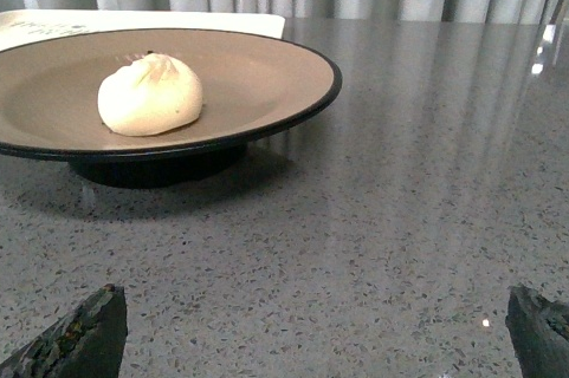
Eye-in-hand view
Q1. What depth does the camera see the plate at (23, 100) at in cm? A rough figure will do.
A1. About 28 centimeters.

Q2. so is the plate at (23, 100) left of the tool tip or what
A2. Yes.

